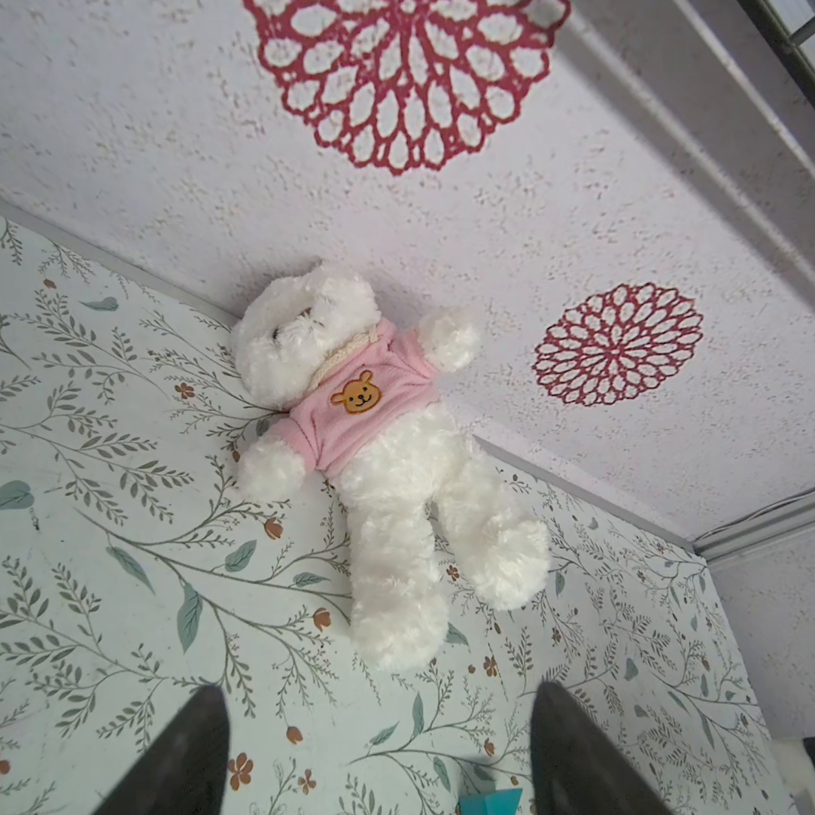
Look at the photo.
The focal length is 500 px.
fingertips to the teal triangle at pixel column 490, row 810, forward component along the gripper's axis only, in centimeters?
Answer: 14.0 cm.
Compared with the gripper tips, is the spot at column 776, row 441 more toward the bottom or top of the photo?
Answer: Top.
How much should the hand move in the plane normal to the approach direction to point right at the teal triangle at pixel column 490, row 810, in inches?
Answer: 2.9 in to the right / 12.0 in down.
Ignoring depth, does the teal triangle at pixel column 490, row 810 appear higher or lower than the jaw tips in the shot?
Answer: Lower.
